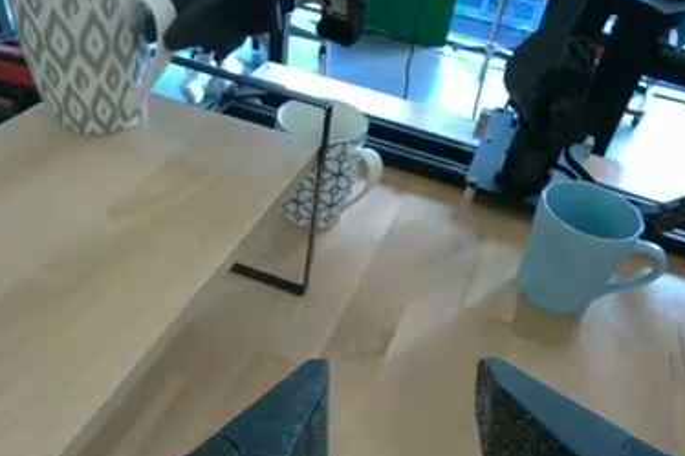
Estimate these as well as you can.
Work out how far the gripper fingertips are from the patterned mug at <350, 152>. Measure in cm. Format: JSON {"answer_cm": 44.6}
